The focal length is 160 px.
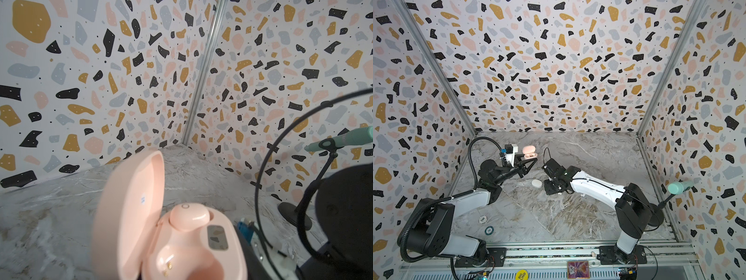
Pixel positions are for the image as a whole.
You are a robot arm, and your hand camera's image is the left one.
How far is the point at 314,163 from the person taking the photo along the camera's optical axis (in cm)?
61.0

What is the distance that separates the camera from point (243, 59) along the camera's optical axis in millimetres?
719

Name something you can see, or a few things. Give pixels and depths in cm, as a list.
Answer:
- aluminium post (203, 72): 79.8 cm

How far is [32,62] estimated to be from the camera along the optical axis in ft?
1.10

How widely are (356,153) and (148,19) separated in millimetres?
839

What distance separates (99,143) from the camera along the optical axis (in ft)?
1.71

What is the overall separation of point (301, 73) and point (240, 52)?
268 mm

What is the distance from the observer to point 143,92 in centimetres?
57.9

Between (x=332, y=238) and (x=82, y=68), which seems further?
(x=82, y=68)

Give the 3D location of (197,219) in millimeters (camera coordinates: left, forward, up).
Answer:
(-6, 76, -37)

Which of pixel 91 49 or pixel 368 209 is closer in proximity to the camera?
pixel 368 209

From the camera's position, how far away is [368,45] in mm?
503

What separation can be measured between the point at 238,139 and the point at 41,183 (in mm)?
742

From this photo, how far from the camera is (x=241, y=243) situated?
6.7 cm

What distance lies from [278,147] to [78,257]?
2.442 feet

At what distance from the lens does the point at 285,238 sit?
1.467 feet

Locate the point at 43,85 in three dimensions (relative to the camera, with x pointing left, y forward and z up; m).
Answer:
(0.311, 0.363, 0.110)

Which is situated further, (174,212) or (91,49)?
(91,49)
